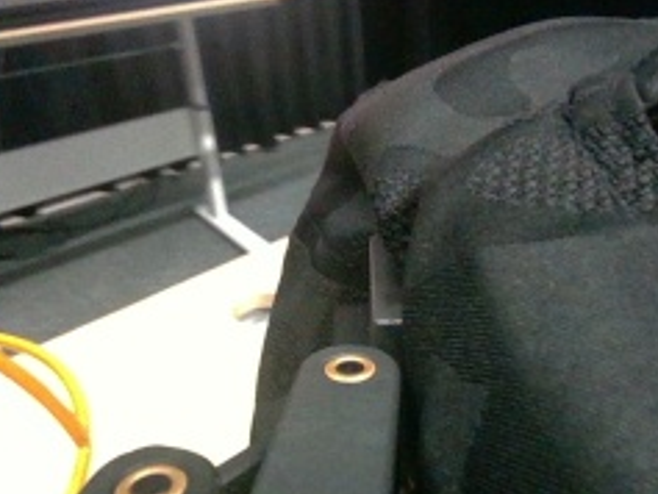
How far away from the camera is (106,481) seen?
0.063 metres

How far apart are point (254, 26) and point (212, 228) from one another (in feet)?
2.759

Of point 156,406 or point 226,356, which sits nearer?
point 156,406

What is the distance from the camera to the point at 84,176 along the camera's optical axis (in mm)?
1740

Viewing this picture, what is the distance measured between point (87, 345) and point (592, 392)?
1.674ft

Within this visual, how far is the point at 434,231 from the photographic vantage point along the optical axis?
0.260ft

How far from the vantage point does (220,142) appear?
244.5 cm

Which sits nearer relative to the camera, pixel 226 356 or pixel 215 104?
pixel 226 356

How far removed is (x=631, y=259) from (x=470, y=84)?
0.046 m

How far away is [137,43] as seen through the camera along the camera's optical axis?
74.64 inches

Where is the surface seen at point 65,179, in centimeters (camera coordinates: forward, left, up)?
(171.0, 72.2, 18.7)

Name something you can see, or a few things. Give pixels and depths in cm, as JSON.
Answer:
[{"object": "black fabric", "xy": [614, 281], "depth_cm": 6.7}]

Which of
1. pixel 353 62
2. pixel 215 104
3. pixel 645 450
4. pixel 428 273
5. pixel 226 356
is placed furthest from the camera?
pixel 353 62

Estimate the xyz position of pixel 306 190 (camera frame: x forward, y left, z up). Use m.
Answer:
(2.234, 0.076, 0.208)

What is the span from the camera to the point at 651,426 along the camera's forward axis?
0.185 ft

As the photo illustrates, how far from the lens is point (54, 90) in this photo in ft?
5.933

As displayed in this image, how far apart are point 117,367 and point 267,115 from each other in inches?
84.07

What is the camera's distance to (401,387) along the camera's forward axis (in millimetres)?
75
